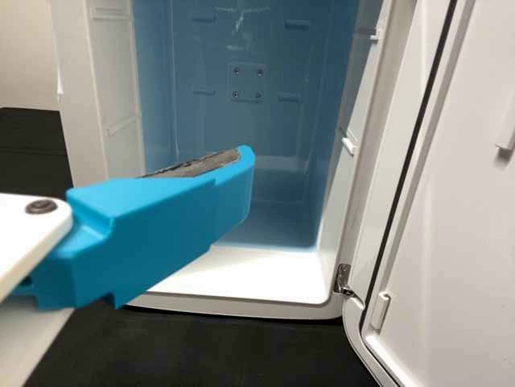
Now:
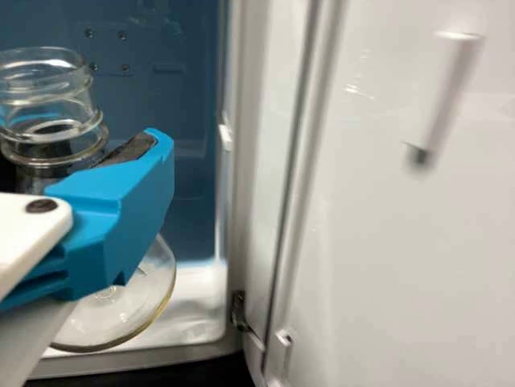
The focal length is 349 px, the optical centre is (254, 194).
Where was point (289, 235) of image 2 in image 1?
[398, 215]
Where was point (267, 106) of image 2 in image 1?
[390, 126]
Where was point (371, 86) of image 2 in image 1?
[471, 115]
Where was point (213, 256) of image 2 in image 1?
[314, 246]
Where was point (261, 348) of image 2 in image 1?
[361, 308]
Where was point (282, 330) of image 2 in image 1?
[382, 291]
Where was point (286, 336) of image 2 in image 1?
[385, 294]
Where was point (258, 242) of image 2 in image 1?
[369, 224]
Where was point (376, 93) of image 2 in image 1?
[475, 119]
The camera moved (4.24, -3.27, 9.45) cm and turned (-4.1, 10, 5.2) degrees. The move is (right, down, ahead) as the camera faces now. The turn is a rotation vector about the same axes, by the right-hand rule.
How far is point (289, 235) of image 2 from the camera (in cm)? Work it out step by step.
Match in image 1: (398, 215)
Lens distortion: small
With the camera's turn undone = (398, 215) rotated by (4.1, -10, -5.2) degrees = (331, 180)
Disparity in y = 180 - 235 = -55 px
Pixels from centre = 180 - 194 = -14 px
Depth = (focal length * move down - pixels from centre * move ahead) / disparity = (349 * (-3.27) - (-14) * 9.45) / (-55) = (-1141.23 - (-132.3)) / (-55) = -1008.93 / (-55) = 18.3 cm
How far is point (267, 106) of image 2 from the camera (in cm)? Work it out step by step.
Match in image 1: (390, 126)
Lens distortion: small
With the camera's turn undone = (390, 126) rotated by (4.1, -10, -5.2) degrees = (318, 95)
Disparity in x = 318 - 267 = 51 px
Pixels from centre = 318 - 254 = 64 px
Depth = (focal length * move right - pixels from centre * move ahead) / disparity = (349 * 4.24 - 64 * 9.45) / 51 = (1479.76 - 604.8) / 51 = 874.96 / 51 = 17.2 cm
